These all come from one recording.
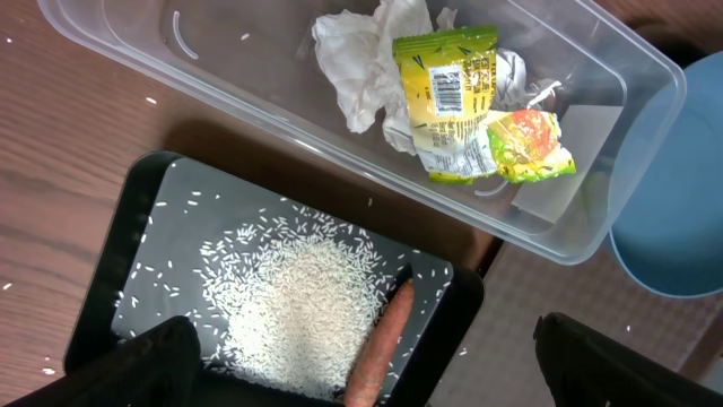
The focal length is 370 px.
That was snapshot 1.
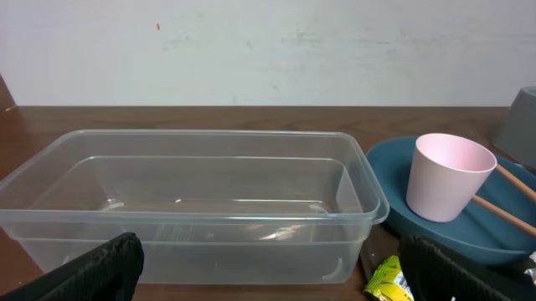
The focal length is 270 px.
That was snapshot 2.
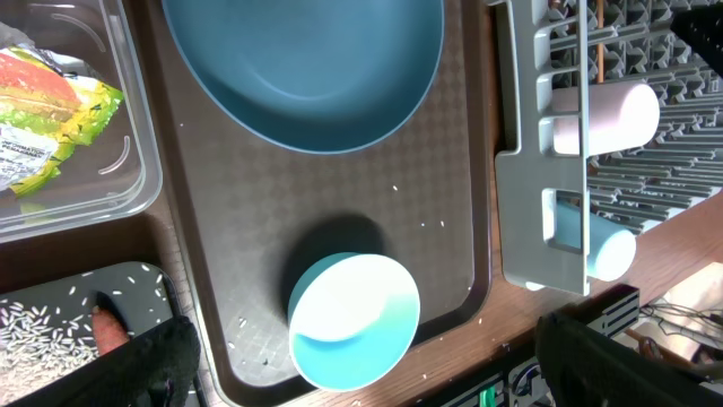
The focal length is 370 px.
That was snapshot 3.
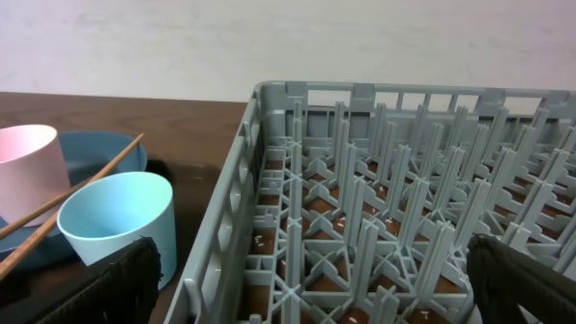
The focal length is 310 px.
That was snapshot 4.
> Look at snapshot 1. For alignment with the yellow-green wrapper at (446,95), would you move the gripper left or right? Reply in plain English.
It's right for the yellow-green wrapper at (446,95).
